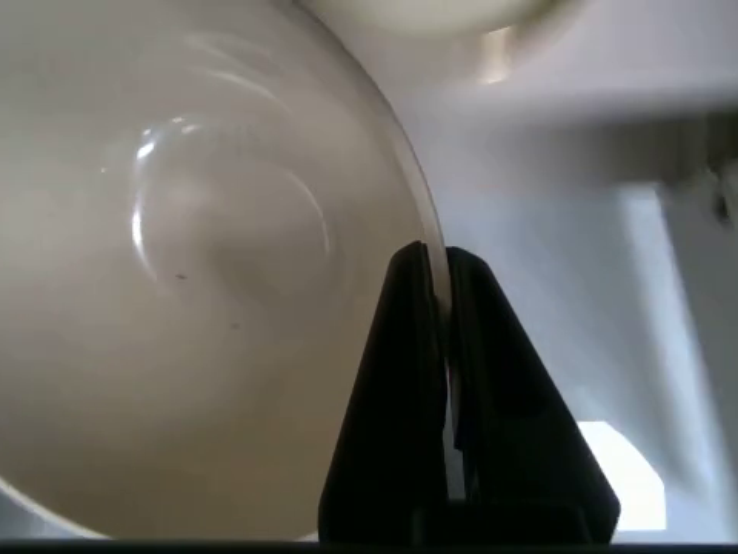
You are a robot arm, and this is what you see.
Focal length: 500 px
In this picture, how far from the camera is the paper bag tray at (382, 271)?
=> I'd need a view that shows the paper bag tray, and this one doesn't.
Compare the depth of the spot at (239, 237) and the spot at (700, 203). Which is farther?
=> Of the spot at (239, 237) and the spot at (700, 203), the more remote from the camera is the spot at (700, 203).
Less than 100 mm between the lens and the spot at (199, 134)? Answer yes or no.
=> No
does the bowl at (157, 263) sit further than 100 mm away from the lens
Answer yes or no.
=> Yes
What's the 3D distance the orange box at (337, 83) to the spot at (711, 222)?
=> I don't see an orange box.
